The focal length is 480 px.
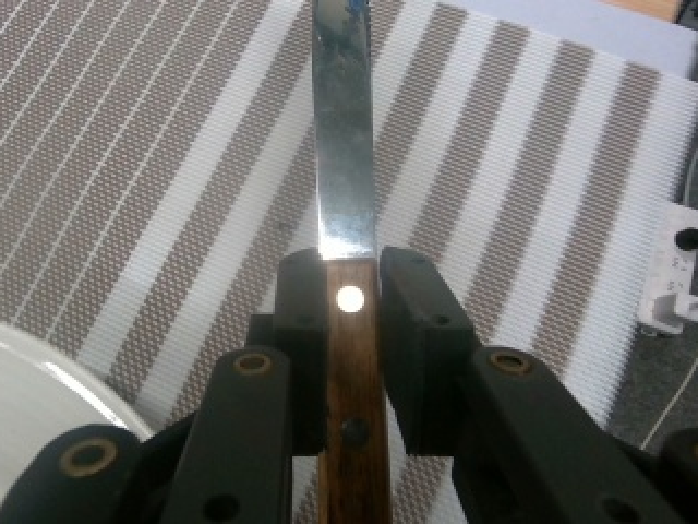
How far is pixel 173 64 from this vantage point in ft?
0.54

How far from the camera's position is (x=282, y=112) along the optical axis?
162mm

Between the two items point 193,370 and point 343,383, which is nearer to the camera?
point 343,383

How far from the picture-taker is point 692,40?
17.8 cm

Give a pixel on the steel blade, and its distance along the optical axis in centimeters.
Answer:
(343, 140), 9.8 centimeters

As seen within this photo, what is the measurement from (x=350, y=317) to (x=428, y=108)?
3.99 inches

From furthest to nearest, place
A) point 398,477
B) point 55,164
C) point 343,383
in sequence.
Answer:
point 55,164 > point 398,477 > point 343,383

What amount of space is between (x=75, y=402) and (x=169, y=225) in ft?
0.21

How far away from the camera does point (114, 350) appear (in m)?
0.14

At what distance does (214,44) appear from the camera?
168 millimetres

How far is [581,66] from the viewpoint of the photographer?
0.562ft

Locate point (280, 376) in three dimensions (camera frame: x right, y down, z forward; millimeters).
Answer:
(-10, 16, 66)

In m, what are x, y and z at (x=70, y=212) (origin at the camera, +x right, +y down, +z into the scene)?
(-0.092, -0.016, 0.150)

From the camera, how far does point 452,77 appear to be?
16.8cm

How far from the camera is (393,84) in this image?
167 millimetres

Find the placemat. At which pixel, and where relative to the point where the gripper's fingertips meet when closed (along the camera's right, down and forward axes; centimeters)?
(66, 132), offset (-9.8, -5.2, 4.5)

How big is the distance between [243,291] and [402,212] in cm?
5.7

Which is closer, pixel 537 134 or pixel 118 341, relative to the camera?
pixel 118 341

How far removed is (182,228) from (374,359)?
0.299 ft
